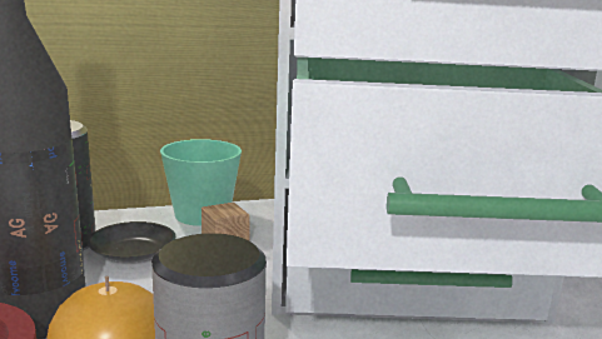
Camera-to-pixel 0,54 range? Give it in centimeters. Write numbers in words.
Forty-four centimetres
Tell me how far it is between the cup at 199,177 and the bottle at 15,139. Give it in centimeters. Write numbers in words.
Twenty-six centimetres
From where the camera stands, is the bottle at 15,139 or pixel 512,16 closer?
Pixel 512,16
